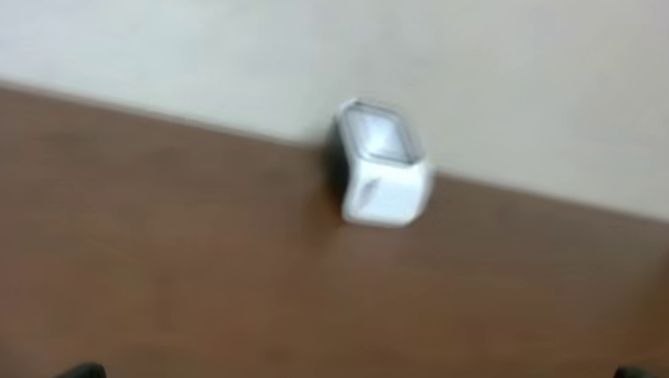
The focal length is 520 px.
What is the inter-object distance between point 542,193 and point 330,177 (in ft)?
1.307

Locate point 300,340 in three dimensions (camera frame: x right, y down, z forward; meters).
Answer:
(-0.023, 0.105, 0.355)

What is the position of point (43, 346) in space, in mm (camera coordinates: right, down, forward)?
(-160, 87, 286)

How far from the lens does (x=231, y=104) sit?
0.604 metres

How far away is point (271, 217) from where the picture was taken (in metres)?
0.483

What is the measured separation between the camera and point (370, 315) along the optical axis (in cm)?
40.5

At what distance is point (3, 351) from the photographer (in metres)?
0.276

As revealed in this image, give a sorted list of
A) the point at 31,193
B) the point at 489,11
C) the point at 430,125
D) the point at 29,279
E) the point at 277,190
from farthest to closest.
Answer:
the point at 430,125 > the point at 489,11 > the point at 277,190 > the point at 31,193 > the point at 29,279

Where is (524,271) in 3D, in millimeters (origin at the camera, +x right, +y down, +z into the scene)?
(210, 91, 559)

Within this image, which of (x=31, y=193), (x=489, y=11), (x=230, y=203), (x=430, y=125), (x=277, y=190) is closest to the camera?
(x=31, y=193)

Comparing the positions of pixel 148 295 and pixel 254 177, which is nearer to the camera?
pixel 148 295

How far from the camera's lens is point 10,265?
1.078ft

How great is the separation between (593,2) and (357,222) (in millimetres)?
434

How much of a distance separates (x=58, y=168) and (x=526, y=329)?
16.92 inches

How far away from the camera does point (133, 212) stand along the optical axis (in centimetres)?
41.7

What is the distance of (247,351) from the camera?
13.04 inches

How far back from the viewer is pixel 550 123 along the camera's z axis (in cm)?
74.4

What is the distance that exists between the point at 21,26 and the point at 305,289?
1.235ft

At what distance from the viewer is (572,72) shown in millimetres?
708

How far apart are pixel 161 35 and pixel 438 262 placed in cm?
36.7

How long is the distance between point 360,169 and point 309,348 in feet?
0.664

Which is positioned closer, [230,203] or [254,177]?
[230,203]

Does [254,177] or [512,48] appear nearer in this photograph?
[254,177]
